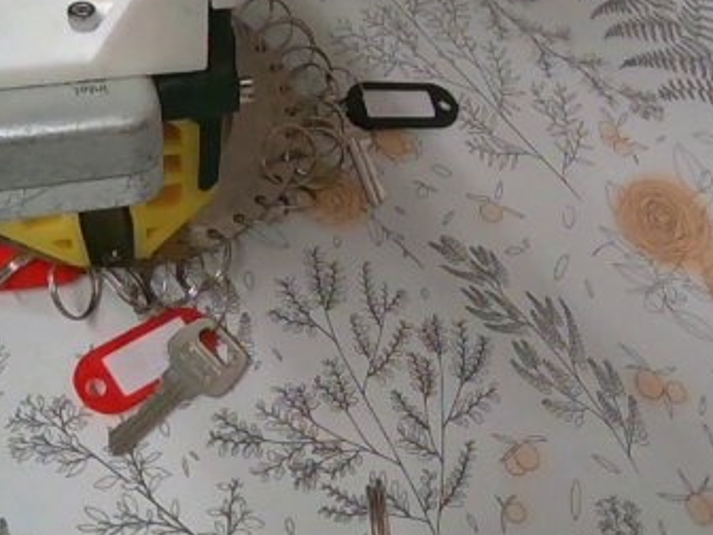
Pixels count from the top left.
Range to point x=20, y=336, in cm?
Maybe 26.7 cm.
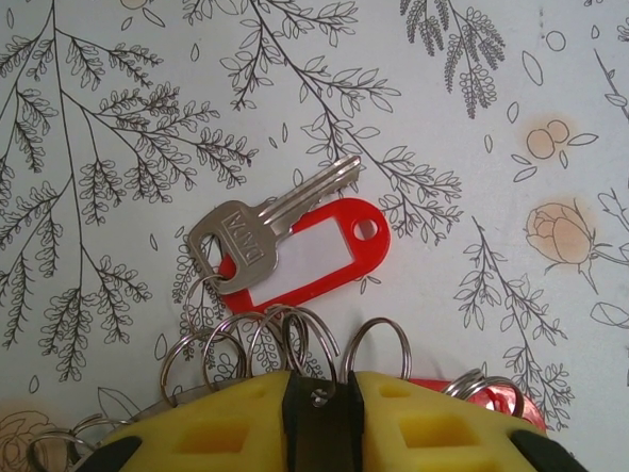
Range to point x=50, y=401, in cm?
Maybe 11.4 cm.
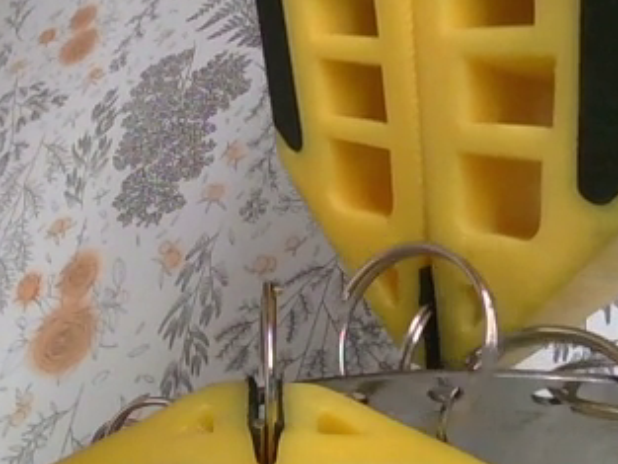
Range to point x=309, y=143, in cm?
Maybe 10.5 cm.
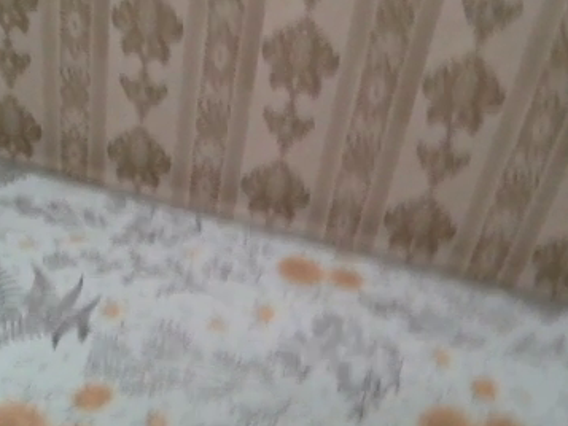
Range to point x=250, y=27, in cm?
Maybe 53.4 cm.
